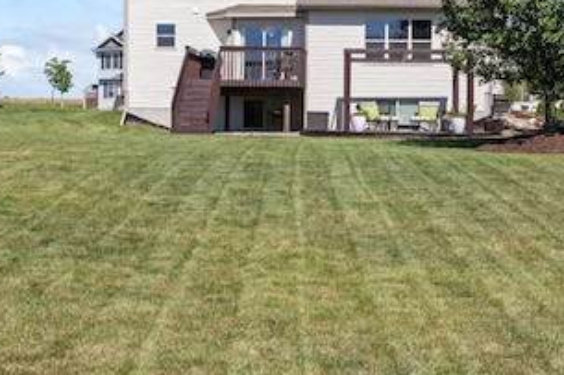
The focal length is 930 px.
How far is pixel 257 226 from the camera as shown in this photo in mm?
10376

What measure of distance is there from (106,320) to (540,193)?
737 centimetres

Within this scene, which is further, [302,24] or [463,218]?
[302,24]

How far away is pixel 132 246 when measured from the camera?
31.0ft

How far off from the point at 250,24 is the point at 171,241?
2439 cm

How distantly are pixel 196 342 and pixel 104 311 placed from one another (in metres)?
1.05

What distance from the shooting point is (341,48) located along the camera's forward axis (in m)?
31.4

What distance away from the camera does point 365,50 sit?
98.4 ft

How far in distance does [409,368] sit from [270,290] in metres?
2.01

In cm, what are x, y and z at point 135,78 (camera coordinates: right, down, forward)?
(-548, -410, 3461)

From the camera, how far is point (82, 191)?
11.9m

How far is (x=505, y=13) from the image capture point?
19362 millimetres

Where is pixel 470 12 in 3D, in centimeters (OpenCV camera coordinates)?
(420, -391, 2030)

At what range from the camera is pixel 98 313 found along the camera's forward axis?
742cm

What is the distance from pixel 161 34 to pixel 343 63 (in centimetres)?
755

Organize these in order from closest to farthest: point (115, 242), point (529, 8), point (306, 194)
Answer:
point (115, 242) → point (306, 194) → point (529, 8)

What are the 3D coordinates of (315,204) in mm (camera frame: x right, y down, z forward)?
(421, 205, 11704)

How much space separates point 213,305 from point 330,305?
3.14 ft

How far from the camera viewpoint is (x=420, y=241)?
998 centimetres

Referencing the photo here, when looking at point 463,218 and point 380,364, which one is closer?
point 380,364

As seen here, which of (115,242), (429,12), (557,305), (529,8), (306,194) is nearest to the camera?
(557,305)

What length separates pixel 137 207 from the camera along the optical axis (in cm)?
1111
